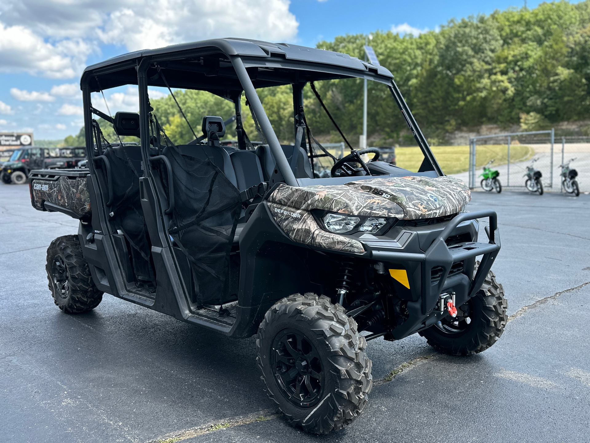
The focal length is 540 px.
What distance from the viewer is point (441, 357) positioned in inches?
167

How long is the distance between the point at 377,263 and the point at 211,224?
1.30 m

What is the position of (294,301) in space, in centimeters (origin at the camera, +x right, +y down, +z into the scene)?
(0, 47, 315)

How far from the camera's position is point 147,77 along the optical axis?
425 cm

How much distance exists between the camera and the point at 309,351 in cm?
310

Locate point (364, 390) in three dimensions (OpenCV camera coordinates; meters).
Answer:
(0.38, 0.91, 2.92)

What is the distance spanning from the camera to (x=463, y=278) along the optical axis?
3344mm

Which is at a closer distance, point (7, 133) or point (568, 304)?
point (568, 304)

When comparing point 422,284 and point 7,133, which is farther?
point 7,133

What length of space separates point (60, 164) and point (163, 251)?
27094 mm

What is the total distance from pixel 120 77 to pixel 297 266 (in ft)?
8.14

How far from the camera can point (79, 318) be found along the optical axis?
5.35 meters

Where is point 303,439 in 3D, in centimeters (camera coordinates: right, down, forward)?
(5, 123, 304)

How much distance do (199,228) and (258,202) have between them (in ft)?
1.95

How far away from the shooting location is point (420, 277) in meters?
2.95

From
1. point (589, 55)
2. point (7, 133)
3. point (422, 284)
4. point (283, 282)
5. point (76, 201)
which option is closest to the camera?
point (422, 284)

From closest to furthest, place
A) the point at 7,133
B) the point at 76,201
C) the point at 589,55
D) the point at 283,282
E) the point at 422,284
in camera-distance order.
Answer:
the point at 422,284, the point at 283,282, the point at 76,201, the point at 589,55, the point at 7,133

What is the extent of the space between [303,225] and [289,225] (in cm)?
11

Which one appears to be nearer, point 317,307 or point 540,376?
point 317,307

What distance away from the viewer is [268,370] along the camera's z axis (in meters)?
3.21

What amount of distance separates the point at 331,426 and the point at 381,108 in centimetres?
7940

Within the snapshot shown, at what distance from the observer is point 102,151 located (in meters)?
4.80

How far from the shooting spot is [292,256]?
3477 millimetres
